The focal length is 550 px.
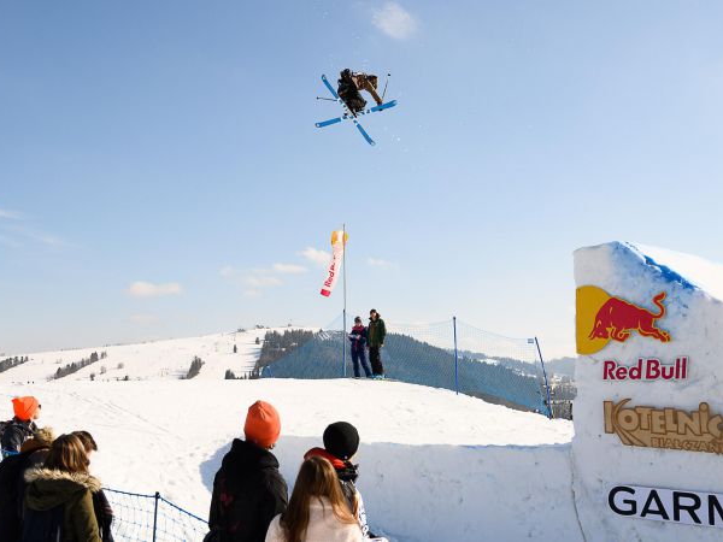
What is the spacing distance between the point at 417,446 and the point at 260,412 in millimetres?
5513

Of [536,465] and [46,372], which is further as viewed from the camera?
[46,372]

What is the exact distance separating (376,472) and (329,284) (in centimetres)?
1058

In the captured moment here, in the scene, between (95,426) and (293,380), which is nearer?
(95,426)

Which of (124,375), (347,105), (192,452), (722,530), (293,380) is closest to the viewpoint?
(722,530)

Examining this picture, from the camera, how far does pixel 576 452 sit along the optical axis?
658cm

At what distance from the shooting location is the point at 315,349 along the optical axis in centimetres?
1963

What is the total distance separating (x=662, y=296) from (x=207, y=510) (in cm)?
677

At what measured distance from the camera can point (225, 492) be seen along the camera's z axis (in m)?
2.88

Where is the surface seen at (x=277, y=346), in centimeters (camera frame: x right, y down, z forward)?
(-712, 638, 4644)

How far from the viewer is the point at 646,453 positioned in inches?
238

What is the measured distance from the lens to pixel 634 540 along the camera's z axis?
598cm

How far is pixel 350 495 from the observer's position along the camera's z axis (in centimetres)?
260

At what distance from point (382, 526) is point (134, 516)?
343 centimetres

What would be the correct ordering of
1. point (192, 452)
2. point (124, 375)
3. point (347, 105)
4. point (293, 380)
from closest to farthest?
point (192, 452)
point (347, 105)
point (293, 380)
point (124, 375)

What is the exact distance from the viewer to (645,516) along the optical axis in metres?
5.98

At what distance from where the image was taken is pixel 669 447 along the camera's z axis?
591 centimetres

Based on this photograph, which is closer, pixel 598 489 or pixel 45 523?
pixel 45 523

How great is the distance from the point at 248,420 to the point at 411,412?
9.59 m

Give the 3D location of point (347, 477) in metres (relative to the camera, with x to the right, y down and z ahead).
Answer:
(-0.07, 1.02, 2.70)

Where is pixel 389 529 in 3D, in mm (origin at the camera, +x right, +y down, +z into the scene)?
(397, 3667, 7809)

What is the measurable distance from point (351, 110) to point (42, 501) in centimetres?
1089

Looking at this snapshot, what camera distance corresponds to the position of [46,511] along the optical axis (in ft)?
9.70
